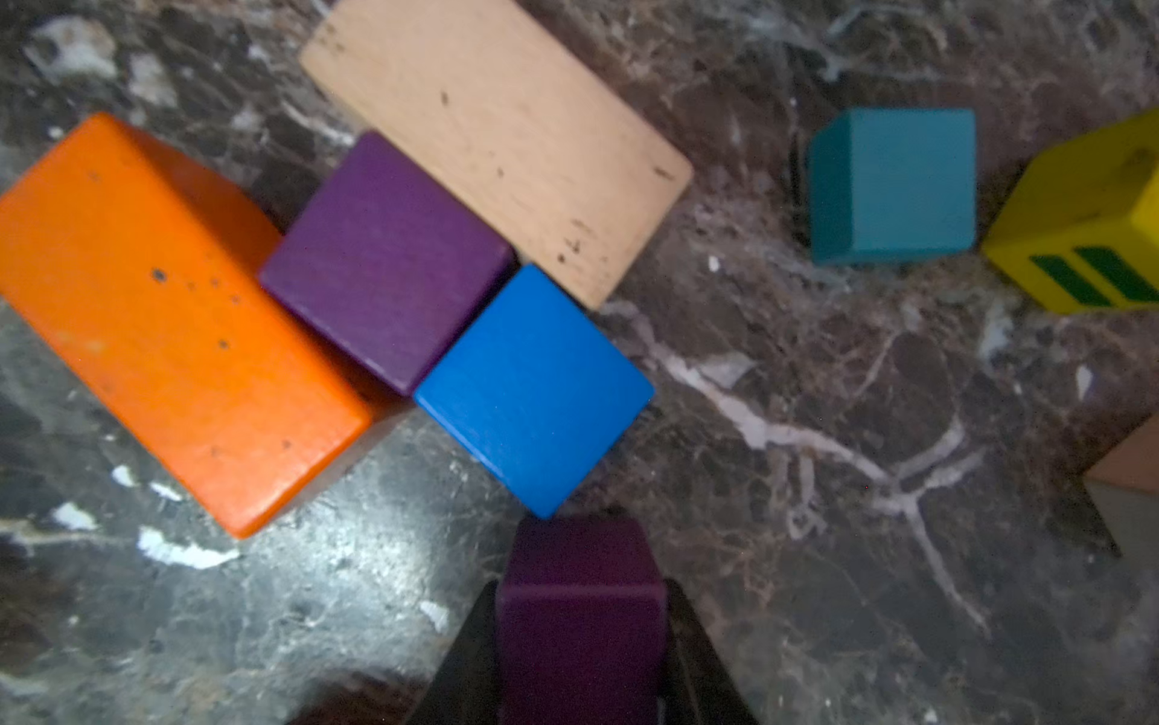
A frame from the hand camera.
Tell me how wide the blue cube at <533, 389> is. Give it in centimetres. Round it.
Approximately 3 centimetres.
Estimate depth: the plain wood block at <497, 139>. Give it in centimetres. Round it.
Close to 7 centimetres.
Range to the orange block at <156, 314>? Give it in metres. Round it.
It's roughly 0.06 metres from the lens.
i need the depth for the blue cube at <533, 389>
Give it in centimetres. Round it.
7 centimetres, roughly.
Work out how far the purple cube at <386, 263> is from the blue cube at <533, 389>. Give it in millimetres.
It's about 31 millimetres.
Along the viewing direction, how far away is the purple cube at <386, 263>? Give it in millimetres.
Around 66 millimetres.
